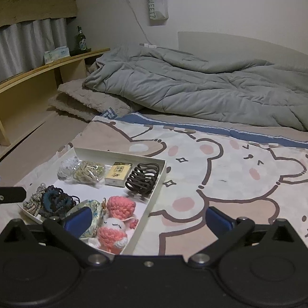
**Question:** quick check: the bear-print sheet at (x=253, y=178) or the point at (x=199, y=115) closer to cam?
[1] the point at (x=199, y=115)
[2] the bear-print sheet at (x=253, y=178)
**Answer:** [2] the bear-print sheet at (x=253, y=178)

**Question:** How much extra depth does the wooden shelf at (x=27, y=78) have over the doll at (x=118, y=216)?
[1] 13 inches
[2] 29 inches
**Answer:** [1] 13 inches

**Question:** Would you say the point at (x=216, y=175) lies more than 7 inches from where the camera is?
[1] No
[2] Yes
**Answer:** [2] Yes

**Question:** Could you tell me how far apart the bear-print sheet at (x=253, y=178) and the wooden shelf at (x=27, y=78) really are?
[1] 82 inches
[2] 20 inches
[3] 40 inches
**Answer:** [3] 40 inches

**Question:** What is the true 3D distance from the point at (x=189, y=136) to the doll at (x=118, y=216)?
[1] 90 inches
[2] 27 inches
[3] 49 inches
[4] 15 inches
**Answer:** [4] 15 inches

